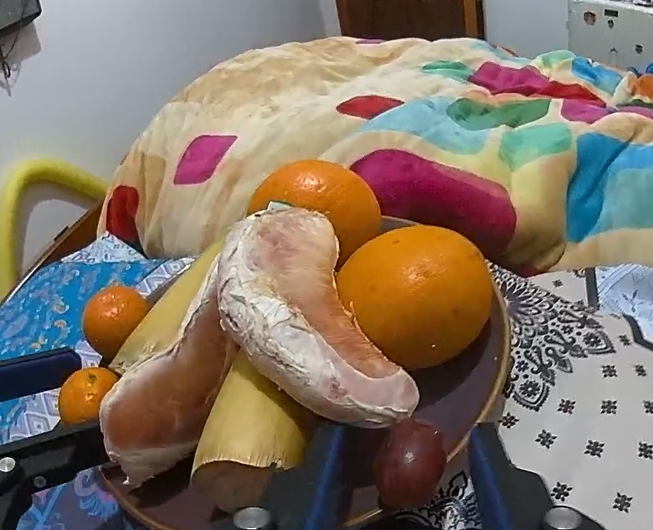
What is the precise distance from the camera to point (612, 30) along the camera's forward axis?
3.518 ft

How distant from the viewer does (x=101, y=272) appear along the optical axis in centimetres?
32.6

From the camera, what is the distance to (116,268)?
1.063 feet

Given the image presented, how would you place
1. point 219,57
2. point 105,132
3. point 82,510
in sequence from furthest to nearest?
point 219,57
point 105,132
point 82,510

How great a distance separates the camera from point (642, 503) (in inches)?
3.84

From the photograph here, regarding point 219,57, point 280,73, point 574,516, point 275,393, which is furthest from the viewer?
point 219,57

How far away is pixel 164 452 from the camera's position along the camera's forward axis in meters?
0.134

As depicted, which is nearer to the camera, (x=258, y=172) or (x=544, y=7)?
(x=258, y=172)

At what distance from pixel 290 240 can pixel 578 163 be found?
0.323m

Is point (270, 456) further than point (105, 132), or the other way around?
point (105, 132)

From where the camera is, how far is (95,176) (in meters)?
1.325

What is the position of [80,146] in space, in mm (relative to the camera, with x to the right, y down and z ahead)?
(-823, -414, 1253)

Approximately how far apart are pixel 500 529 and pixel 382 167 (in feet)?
1.055

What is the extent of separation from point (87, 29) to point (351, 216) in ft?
4.982

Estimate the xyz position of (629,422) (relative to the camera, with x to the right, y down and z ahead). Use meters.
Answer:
(0.106, 0.054, 0.120)

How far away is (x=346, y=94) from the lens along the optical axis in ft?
1.961

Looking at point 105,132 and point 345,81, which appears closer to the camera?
point 345,81

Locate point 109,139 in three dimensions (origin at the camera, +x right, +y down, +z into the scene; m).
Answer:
(-0.765, -0.453, 1.357)

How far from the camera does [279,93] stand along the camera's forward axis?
657 millimetres

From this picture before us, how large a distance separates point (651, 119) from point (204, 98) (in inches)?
25.46

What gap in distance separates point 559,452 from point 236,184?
1.453 ft

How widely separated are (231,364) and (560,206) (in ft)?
1.033

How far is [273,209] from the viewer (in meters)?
0.176
